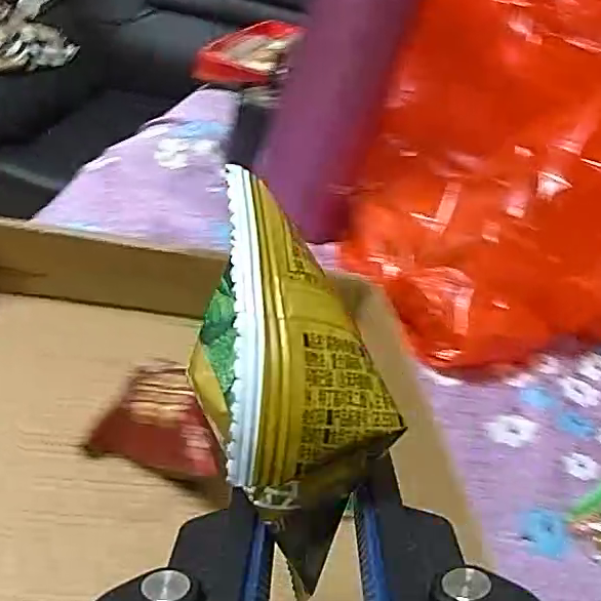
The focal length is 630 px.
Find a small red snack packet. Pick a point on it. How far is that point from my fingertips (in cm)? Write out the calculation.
Where the fingertips would meet: pixel (314, 461), depth ≈ 13.1 cm
Small red snack packet: pixel (155, 428), depth ≈ 21.4 cm
Forward = object depth - fingertip depth = 21.4 - 13.1 = 8.3 cm
Right of the fingertips ≈ -5.6 cm
Down from the fingertips ≈ 1.1 cm
Distance = √(forward² + right² + down²) = √(8.3² + (-5.6)² + 1.1²) = 10.1 cm
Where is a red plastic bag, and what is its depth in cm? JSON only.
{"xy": [525, 205], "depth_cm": 31.0}
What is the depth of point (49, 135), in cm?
115.1
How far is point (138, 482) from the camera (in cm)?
22.4
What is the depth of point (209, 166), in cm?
43.4
